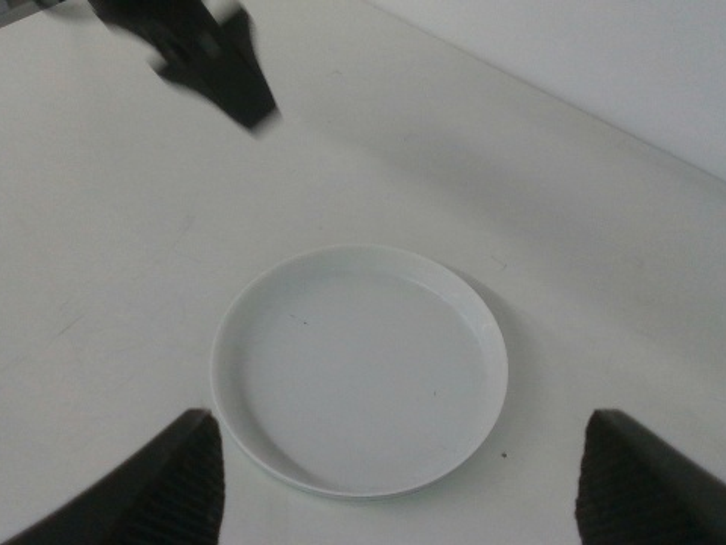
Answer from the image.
Q: Give the depth of the spot at pixel (684, 191) relative to the camera. In centimetres, please. Answer in JSON.
A: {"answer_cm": 56.6}
Q: does the spot at pixel (722, 489) exceed 16 centimeters in distance from the camera
Answer in JSON.
A: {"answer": false}
Q: Range to the spot at pixel (321, 31) in centimetres? Answer in JSON.
A: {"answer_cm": 69.7}
Q: distance camera the spot at pixel (620, 155)
In centimetres, please. Answer in JSON.
A: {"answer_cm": 59.0}
Q: Let me check the distance from the spot at pixel (676, 335) to the spot at pixel (321, 31). In centimetres, please. Answer in JSON.
A: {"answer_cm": 44.6}
Q: What's the as-the-crow-flies distance from the spot at pixel (220, 373) to the spot at pixel (684, 191) in centimetres? Answer in JSON.
A: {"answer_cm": 40.2}
Q: Along the viewing direction, how far away is the spot at pixel (20, 144) in centimetres? Answer in JSON.
A: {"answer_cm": 58.1}
Q: Give me the direct distance from the spot at pixel (20, 144) to the spot at pixel (620, 155). In centimetres, please. Answer in JSON.
A: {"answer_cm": 51.1}
